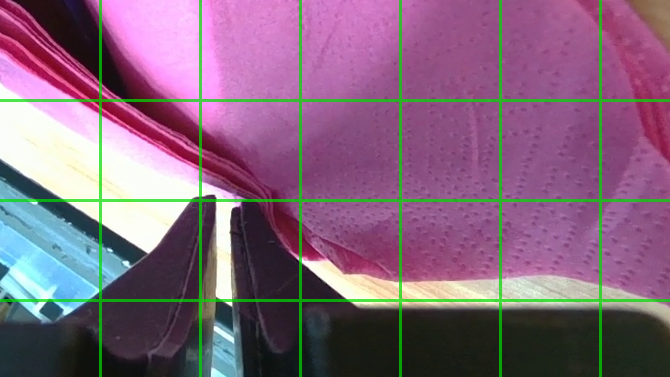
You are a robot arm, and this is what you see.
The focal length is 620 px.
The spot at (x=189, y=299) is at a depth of 9 cm.
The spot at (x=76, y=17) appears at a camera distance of 12 cm.
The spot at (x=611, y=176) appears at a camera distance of 8 cm.
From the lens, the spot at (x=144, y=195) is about 21 cm away.
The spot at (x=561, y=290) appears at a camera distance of 12 cm.
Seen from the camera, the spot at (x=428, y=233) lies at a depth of 11 cm.
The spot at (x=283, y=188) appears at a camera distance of 13 cm.
